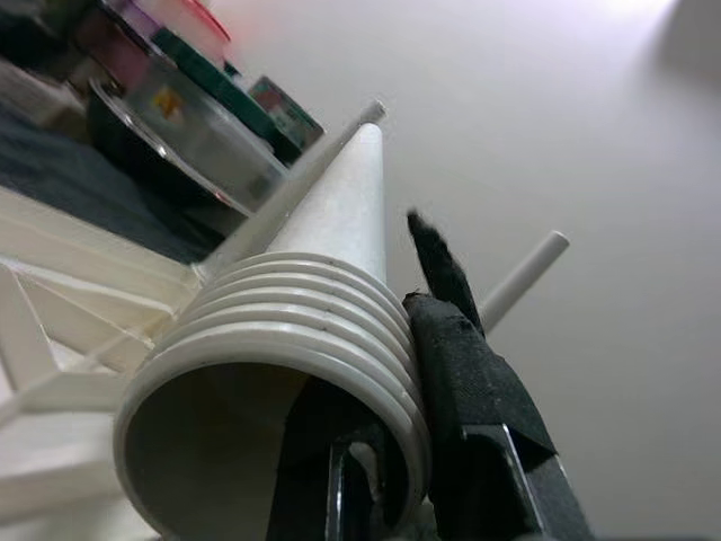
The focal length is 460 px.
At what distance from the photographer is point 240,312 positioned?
0.067 meters

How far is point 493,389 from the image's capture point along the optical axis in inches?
2.60

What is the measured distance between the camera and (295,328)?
0.063m

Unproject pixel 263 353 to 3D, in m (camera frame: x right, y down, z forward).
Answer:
(-0.014, 0.011, 0.061)

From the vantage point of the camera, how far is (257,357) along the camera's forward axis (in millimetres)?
61

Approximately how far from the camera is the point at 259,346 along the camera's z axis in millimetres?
61

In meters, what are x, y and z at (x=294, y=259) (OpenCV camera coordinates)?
(-0.013, -0.002, 0.084)

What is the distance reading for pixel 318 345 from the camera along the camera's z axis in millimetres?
61

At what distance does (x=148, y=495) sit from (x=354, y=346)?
40 millimetres

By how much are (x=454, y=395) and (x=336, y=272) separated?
2.9cm

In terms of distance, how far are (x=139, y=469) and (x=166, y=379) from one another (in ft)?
0.060

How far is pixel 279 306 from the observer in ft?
0.222

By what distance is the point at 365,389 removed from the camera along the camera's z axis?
0.199 feet

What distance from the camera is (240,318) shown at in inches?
2.64

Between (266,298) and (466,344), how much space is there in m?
0.032

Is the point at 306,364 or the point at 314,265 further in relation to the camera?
the point at 314,265

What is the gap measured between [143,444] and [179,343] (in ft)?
0.065

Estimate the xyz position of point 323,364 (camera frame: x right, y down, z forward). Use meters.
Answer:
(-0.006, 0.012, 0.060)
